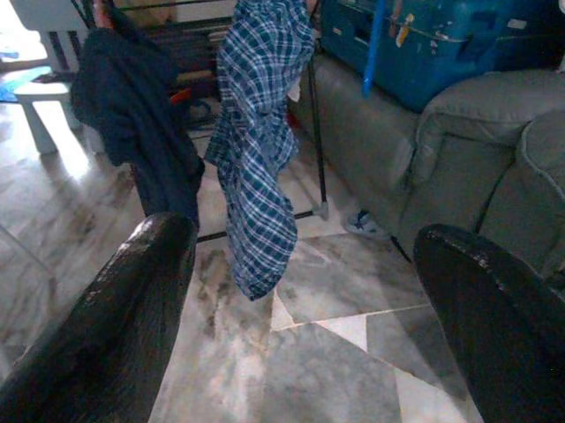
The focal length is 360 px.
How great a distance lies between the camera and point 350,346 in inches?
34.88

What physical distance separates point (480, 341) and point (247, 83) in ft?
1.591

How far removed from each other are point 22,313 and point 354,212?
100.7cm

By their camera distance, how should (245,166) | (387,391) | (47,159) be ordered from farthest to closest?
(47,159), (387,391), (245,166)

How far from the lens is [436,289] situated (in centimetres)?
9.0

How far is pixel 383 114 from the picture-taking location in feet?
2.990

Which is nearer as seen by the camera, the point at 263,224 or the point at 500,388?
the point at 500,388

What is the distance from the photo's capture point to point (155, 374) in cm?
7.5

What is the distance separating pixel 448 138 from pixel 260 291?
19.52 inches

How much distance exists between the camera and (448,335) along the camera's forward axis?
0.086 meters

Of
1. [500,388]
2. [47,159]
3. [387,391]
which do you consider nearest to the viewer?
[500,388]

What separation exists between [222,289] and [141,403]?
0.979m

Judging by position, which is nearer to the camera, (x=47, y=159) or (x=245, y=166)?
(x=245, y=166)

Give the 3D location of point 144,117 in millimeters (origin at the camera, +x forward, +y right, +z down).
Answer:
(459, -180, -117)

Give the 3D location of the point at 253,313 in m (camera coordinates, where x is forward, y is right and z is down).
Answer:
(0.958, -0.084, 0.277)

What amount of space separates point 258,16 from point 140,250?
0.496m

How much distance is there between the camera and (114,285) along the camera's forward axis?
63 mm

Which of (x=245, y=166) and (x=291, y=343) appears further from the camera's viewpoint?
(x=291, y=343)

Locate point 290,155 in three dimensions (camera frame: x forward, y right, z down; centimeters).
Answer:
(63.9, 0.8, -9.5)

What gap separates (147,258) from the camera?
0.232ft

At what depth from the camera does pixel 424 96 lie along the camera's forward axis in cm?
80.2

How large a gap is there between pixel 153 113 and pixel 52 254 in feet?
2.935

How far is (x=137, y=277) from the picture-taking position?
0.217 ft
